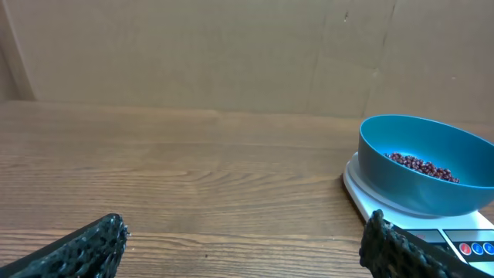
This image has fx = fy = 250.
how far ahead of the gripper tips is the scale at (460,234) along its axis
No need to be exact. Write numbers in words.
Fourteen centimetres.
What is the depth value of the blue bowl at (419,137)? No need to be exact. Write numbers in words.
Thirty-eight centimetres.
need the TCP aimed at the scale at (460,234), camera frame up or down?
Down.
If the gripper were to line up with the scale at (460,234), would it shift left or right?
Right.
